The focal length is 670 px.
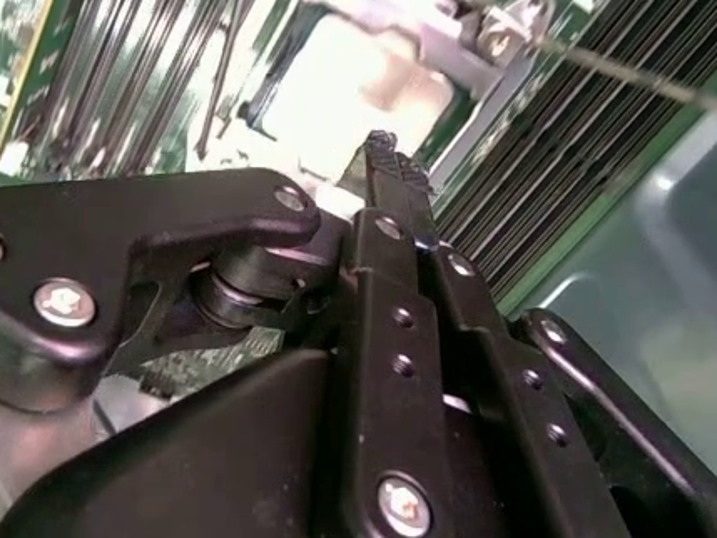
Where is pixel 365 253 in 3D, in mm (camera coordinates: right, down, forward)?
(1, -3, 108)

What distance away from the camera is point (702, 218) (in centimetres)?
18.6

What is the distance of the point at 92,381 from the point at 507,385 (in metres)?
0.052

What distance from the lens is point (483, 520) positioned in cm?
7.7

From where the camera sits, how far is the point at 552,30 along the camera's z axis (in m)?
0.180

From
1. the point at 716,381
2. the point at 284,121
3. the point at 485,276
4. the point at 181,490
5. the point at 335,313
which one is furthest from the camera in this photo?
the point at 485,276

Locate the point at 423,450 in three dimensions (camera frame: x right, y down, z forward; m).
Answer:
(0.007, 0.019, 0.072)

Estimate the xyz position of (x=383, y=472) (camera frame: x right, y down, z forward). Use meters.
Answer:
(0.002, 0.020, 0.067)

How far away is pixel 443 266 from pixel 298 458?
58mm

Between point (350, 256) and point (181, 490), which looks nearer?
point (181, 490)

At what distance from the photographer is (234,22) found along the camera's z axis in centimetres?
17.3

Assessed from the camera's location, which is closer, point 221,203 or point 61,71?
point 221,203

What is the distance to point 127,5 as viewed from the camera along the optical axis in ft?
0.551

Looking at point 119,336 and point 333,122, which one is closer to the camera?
point 119,336

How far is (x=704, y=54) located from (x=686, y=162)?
32mm

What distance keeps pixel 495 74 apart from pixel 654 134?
5.5 cm

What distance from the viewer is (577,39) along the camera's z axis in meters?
0.181

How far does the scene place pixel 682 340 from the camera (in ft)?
0.576

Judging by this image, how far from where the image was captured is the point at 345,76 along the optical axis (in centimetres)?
17.7

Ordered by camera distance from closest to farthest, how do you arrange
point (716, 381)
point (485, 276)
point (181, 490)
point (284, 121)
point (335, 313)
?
1. point (181, 490)
2. point (335, 313)
3. point (716, 381)
4. point (284, 121)
5. point (485, 276)

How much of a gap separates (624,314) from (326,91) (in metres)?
0.107

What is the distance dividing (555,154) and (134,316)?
0.147m

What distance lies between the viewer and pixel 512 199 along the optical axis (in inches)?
8.28
